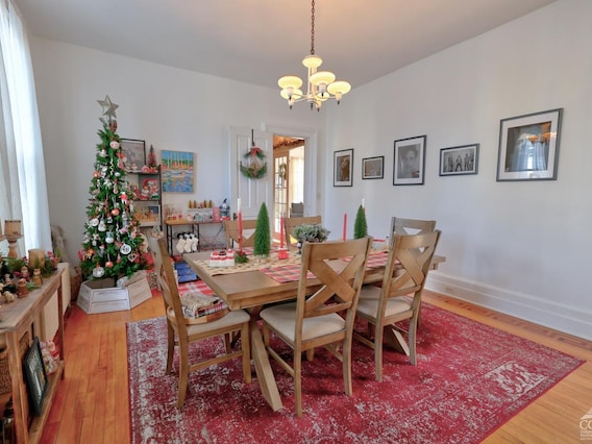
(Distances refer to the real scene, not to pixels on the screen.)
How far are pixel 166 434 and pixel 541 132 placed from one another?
392cm

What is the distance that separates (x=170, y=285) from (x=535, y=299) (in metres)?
3.43

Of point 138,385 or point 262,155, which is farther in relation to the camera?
point 262,155

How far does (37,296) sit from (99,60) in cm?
351

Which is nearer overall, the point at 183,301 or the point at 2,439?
the point at 2,439

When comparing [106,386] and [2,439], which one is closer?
[2,439]

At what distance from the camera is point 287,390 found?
1.85m

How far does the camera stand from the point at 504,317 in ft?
10.1

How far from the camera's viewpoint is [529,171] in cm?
299

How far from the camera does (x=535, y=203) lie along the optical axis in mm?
2974

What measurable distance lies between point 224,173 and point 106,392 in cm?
337

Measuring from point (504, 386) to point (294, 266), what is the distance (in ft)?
5.30

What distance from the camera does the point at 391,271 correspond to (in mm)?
1856

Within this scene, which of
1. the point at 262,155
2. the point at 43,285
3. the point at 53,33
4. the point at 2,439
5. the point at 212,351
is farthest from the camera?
the point at 262,155

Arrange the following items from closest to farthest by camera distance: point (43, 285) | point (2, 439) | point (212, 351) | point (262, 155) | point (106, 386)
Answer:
point (2, 439), point (43, 285), point (106, 386), point (212, 351), point (262, 155)

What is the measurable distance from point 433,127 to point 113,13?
3839 millimetres

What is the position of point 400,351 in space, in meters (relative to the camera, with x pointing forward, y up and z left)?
(2.33, -1.04, -0.83)

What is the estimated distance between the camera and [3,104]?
2.10 meters

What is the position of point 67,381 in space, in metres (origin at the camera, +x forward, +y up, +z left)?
(1.86, -1.07, 1.54)

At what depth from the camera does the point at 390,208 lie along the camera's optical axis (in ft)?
14.4

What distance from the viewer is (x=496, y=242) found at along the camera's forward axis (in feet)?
10.7

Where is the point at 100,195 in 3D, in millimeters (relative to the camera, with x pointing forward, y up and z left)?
(2957, 282, 2077)

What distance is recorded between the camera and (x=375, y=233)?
15.3 ft
